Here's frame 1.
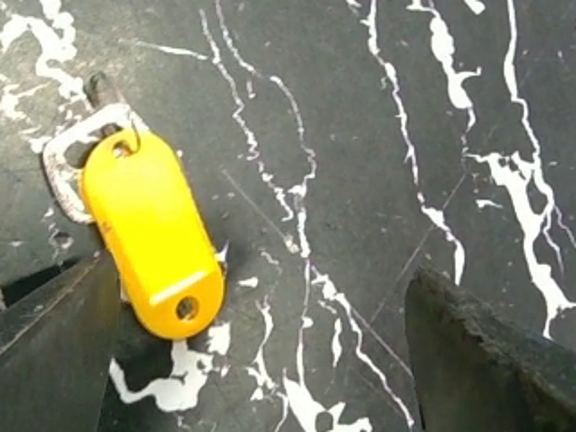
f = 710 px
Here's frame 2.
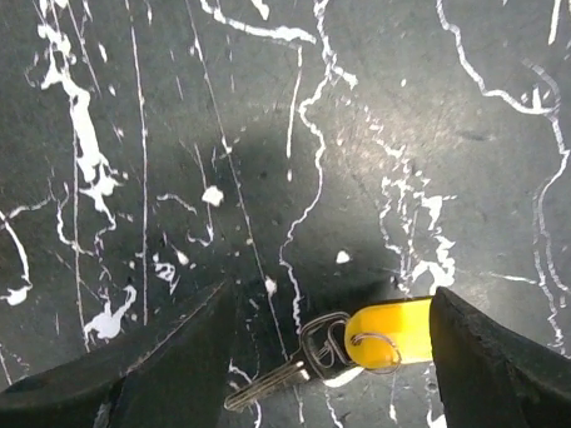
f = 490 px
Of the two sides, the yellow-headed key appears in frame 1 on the left.
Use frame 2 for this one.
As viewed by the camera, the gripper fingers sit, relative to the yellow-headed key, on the left.
